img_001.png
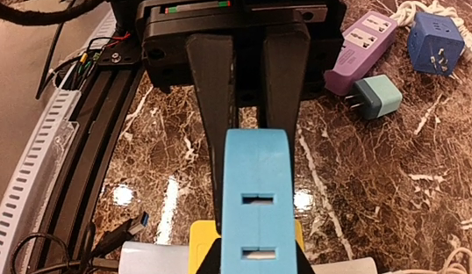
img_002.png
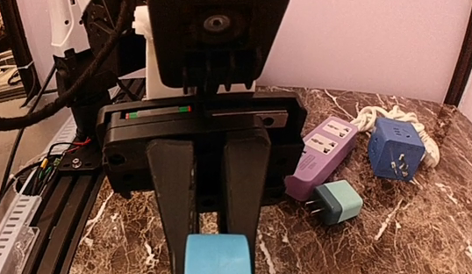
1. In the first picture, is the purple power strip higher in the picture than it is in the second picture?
Yes.
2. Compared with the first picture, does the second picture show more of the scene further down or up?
Up.
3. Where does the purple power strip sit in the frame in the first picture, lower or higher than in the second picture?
Higher.
